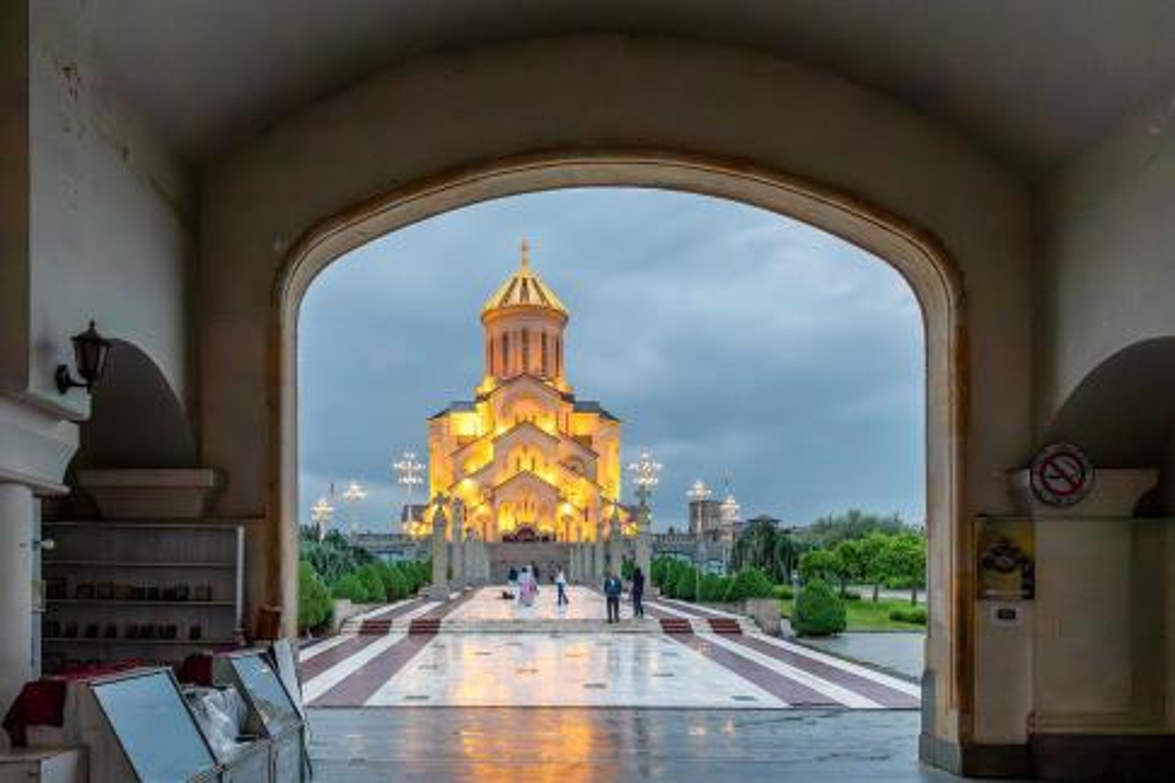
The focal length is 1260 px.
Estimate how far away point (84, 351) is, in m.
5.62
